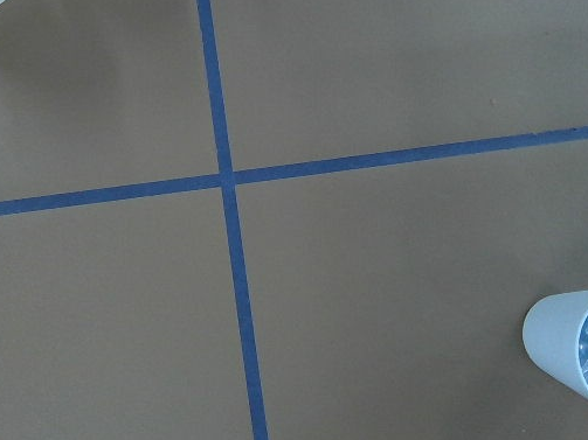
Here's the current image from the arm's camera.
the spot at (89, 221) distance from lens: 384 mm.
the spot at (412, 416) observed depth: 396 mm.
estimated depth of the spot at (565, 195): 416 mm.
